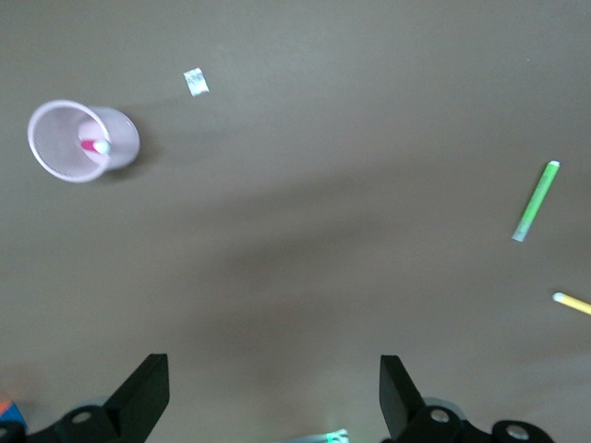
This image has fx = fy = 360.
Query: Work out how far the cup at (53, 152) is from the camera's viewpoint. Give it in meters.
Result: Approximately 0.421 m
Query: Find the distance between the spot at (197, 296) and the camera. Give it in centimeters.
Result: Approximately 57.3 cm
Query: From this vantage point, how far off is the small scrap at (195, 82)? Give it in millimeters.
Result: Approximately 482 mm
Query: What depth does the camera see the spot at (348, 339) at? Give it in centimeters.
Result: Approximately 61.3 cm
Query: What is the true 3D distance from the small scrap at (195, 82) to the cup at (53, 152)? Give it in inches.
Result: Approximately 7.7 in
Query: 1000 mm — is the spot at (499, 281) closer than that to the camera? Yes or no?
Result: Yes
